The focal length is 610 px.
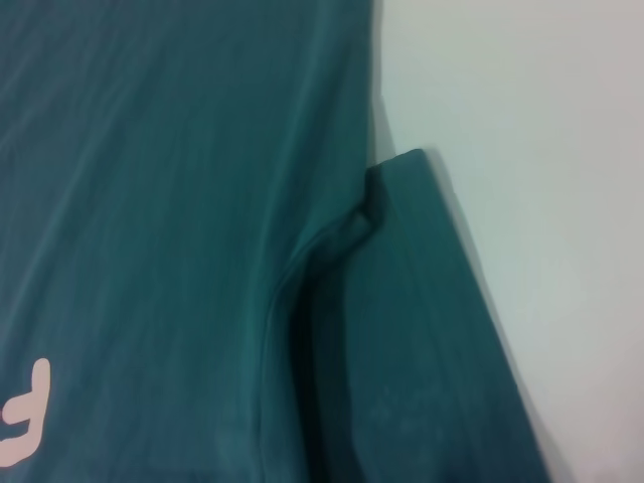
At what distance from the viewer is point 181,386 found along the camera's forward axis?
0.853ft

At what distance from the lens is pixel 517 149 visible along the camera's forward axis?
234 millimetres

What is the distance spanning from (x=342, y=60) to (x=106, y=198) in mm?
142

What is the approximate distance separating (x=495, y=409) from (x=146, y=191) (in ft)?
0.65

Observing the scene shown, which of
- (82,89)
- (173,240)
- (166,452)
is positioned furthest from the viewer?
(82,89)

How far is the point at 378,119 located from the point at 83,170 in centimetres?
17.2

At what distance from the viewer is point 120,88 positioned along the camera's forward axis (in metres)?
0.35

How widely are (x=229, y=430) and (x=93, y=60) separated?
24.5cm

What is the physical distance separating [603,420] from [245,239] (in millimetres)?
157

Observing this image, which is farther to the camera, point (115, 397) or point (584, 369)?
point (115, 397)

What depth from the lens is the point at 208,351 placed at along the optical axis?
0.26 meters

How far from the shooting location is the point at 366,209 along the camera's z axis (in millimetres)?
250

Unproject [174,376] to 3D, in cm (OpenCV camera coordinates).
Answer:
(-6.6, 5.7, 26.3)

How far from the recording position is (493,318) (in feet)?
0.71

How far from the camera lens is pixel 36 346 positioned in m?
0.31

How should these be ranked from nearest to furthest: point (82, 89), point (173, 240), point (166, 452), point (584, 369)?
1. point (584, 369)
2. point (166, 452)
3. point (173, 240)
4. point (82, 89)

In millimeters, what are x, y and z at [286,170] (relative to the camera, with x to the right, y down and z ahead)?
(-18, -32, 268)

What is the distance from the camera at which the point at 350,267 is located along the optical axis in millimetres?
245

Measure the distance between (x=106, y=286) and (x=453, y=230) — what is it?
0.17 metres

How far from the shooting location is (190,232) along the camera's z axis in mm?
288

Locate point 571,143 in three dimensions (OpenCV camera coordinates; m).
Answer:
(0.089, -0.037, 0.226)

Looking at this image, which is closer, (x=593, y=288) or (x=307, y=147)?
(x=593, y=288)

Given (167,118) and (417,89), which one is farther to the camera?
(167,118)
